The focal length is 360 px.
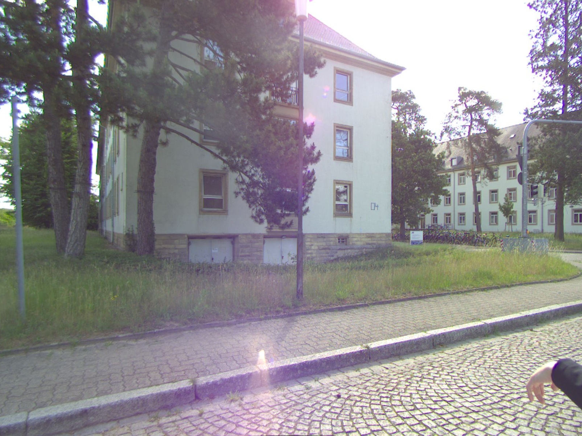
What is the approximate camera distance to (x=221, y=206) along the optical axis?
1912 cm

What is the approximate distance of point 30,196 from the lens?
40.1 m

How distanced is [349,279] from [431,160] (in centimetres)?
3173

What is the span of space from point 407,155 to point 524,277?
29271 mm

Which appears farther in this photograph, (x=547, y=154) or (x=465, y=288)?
(x=547, y=154)

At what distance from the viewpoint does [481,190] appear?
200ft

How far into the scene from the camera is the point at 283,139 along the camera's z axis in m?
9.73

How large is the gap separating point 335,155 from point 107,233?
69.3 ft

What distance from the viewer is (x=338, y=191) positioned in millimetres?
26485

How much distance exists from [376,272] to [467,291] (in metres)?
2.21

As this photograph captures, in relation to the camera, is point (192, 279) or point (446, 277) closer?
point (192, 279)

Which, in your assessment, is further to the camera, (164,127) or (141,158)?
(141,158)

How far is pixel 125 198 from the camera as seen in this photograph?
54.9 feet

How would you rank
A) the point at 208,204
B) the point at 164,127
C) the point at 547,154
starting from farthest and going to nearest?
1. the point at 547,154
2. the point at 208,204
3. the point at 164,127

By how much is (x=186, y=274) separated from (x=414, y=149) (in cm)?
3560

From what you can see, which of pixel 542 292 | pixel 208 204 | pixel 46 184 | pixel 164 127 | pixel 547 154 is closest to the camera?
pixel 542 292

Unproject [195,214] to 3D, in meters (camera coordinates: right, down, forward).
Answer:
(-4.85, -0.16, 18.31)

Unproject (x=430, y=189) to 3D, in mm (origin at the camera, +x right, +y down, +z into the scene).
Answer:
(15026, -2919, 38516)

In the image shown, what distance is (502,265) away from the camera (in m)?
10.7

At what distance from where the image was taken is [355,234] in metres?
23.3

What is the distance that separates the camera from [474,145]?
172 ft

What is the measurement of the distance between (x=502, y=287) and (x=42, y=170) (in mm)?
14796

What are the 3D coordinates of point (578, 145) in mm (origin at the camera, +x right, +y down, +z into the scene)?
(22731, -5532, 28052)
